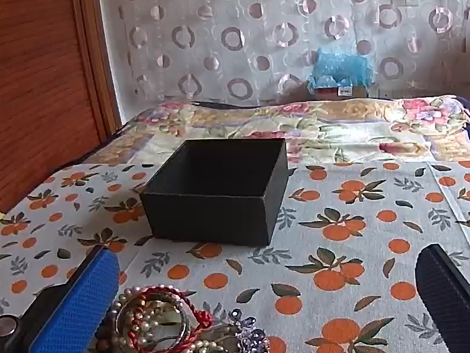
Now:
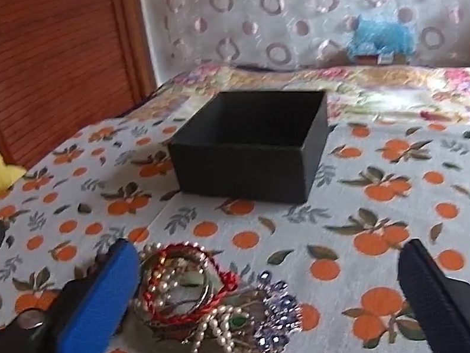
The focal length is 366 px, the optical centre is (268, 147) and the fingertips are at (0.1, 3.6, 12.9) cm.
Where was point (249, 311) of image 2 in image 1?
[223, 344]
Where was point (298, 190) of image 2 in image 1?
[261, 234]
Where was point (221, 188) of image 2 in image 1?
[190, 233]
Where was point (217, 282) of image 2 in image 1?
[193, 320]
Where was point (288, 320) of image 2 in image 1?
[258, 350]
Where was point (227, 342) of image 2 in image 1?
out of view
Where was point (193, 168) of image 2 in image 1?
[164, 216]
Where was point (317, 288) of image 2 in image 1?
[282, 321]
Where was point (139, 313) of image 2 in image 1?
[125, 349]
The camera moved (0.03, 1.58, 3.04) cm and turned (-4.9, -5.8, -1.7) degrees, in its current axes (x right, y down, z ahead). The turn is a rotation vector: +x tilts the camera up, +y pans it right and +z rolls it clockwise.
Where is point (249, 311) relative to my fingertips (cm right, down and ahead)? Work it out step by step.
Same point in image 1: (223, 344)
Lens distortion: too large to triangulate
Depth ≈ 20.4 cm
Right of the camera ≈ -1.1 cm
Down from the camera ≈ 9.8 cm
Offset = (right, down, depth) - fingertips = (-1.1, 9.8, 20.4) - (0.1, 3.6, 12.9) = (-1.2, 6.2, 7.5) cm
Is that point where the fingertips would close? no
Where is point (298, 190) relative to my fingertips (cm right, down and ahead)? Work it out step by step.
Same point in image 1: (261, 234)
Lens distortion: too large to triangulate
Depth ≈ 30.7 cm
Right of the camera = (x - centre x) * depth / focal length = (298 - 268) * 30.7 / 366 = 2.5 cm
Down from the camera = (y - centre y) * depth / focal length = (190 - 147) * 30.7 / 366 = 3.6 cm
Offset = (right, down, depth) - fingertips = (2.5, 3.6, 30.7) - (0.1, 3.6, 12.9) = (2.4, 0.0, 17.8) cm
Is that point where the fingertips would close? no
